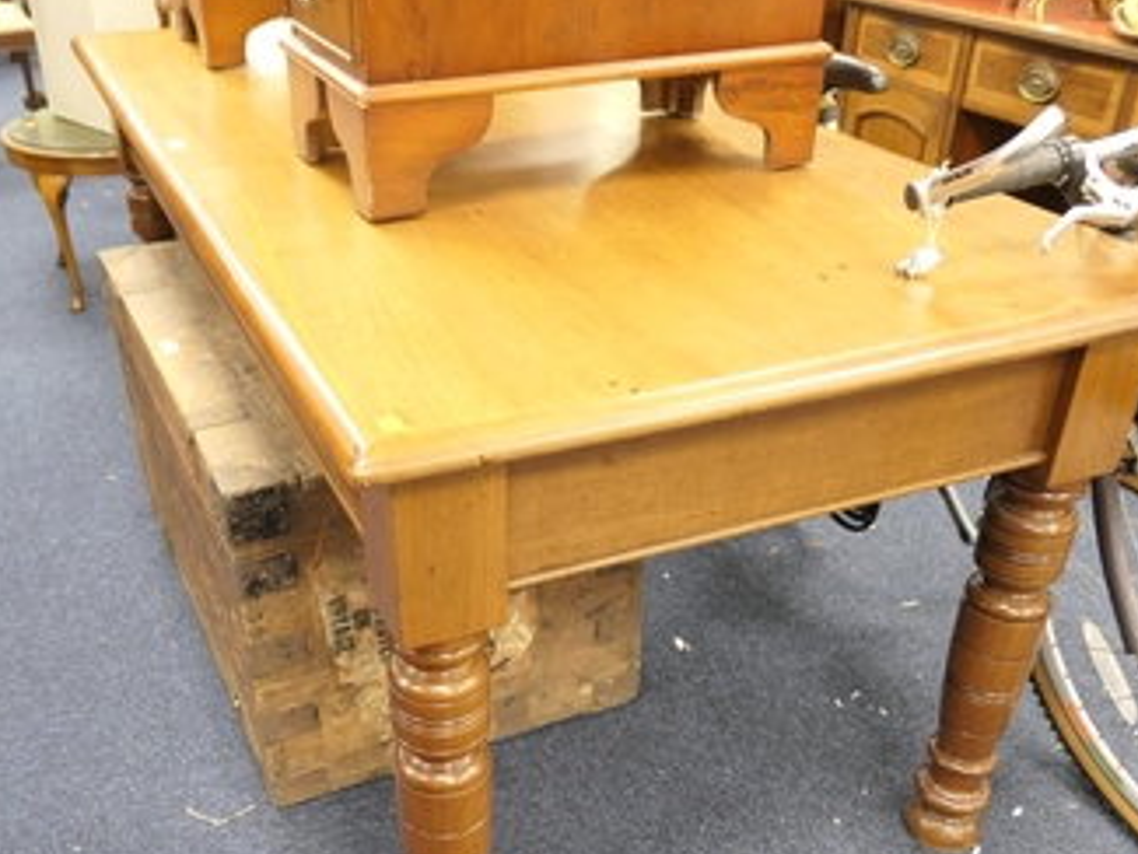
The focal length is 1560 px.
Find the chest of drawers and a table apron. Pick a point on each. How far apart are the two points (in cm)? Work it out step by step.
Chest of drawers: at (530, 40), depth ≈ 186.2 cm
Table apron: at (817, 456), depth ≈ 173.5 cm
Offset in the image plane ≈ 59.5 cm
Depth offset = 186.2 − 173.5 = 12.7 cm
Total distance = √(offset in the image plane² + depth offset²) = √(59.5² + 12.7²) = 60.8 cm
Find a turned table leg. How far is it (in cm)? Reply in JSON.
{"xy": [446, 827], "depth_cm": 189.2}
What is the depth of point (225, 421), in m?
2.340
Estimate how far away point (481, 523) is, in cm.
161.7
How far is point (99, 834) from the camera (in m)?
2.480
